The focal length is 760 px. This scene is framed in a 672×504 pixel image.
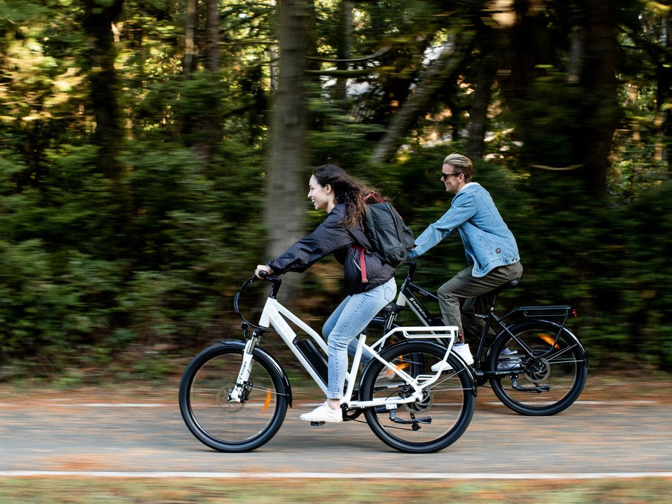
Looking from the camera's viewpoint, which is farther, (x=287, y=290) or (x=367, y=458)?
(x=287, y=290)

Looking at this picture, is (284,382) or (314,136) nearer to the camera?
(284,382)

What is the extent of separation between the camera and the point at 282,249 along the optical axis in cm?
795

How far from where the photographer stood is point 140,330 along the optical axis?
857cm

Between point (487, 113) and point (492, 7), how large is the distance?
3.15m

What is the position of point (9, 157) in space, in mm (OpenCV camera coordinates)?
(-4640, -1339, 10721)

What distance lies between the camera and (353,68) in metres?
11.6

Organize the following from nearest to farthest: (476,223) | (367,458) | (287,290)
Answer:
(367,458)
(476,223)
(287,290)

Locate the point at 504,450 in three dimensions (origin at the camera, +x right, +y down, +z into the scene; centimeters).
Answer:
(127, 149, 570)

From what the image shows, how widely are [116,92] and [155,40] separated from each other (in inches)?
148

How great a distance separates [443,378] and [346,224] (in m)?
1.34

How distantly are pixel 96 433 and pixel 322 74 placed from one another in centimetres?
536

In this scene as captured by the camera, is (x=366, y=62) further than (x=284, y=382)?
Yes

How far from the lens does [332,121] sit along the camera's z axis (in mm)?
9445

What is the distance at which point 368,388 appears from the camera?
5553 millimetres

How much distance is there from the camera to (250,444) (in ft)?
18.5

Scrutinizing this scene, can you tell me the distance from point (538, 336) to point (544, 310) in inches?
12.5

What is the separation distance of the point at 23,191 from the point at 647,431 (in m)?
8.04

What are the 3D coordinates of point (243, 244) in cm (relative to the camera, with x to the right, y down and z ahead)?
(-106, -9, 864)

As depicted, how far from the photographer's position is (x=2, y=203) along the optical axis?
942 cm

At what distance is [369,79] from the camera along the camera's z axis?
1175cm

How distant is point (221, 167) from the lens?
9.73 meters

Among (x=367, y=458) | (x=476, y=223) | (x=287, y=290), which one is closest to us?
(x=367, y=458)
